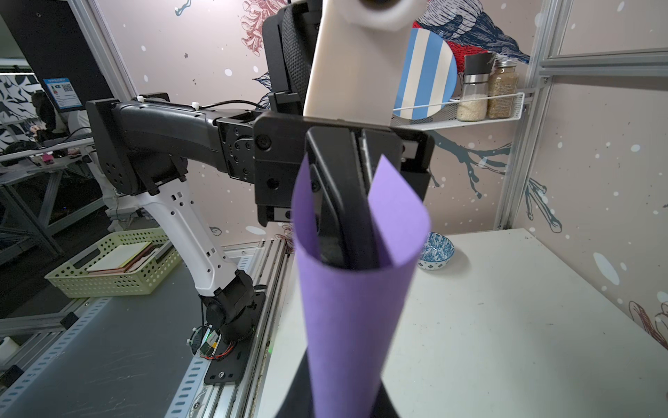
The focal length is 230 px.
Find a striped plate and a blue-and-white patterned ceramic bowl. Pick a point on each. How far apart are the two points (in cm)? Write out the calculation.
Striped plate: at (428, 83), depth ≈ 56.3 cm
Blue-and-white patterned ceramic bowl: at (437, 253), depth ≈ 63.6 cm
Offset across the image ≈ 39.7 cm
Depth offset = 63.6 − 56.3 = 7.3 cm
Straight-line distance = √(offset across the image² + depth offset²) = √(39.7² + 7.3²) = 40.4 cm
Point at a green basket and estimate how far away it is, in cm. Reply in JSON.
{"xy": [70, 277], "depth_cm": 64.6}
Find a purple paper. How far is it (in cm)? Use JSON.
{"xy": [358, 346], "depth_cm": 4.6}
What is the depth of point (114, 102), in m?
0.287
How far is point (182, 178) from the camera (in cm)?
38.7
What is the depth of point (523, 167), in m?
0.678
